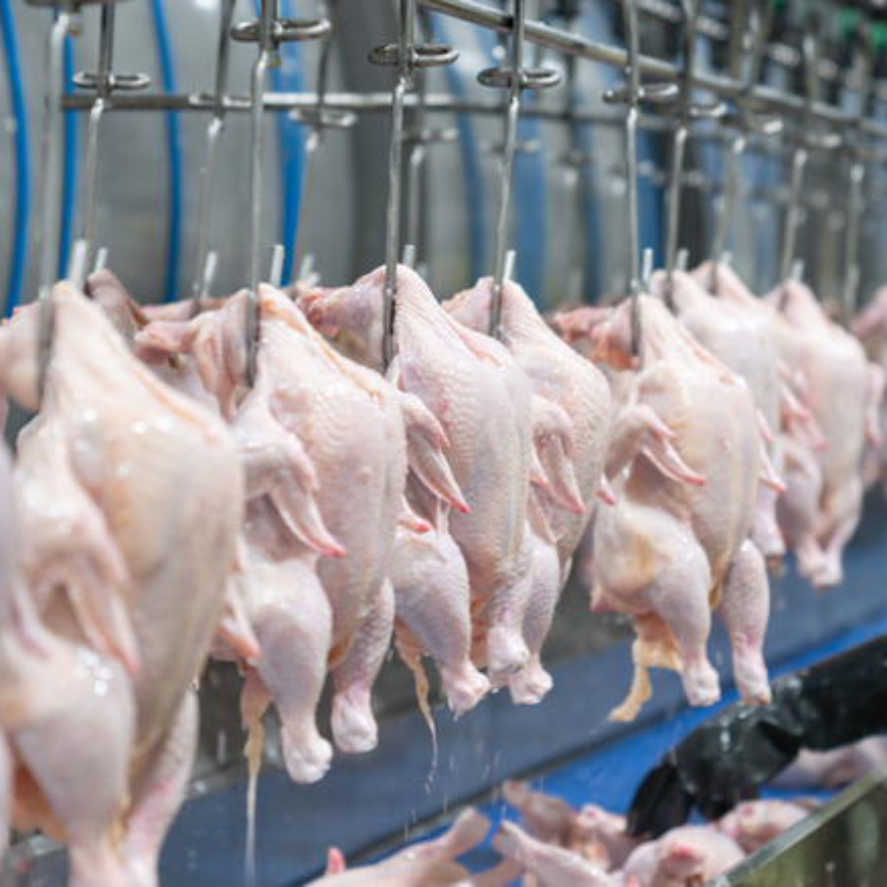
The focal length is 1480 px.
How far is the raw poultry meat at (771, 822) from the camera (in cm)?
307.0
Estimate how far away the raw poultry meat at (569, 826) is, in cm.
294.3
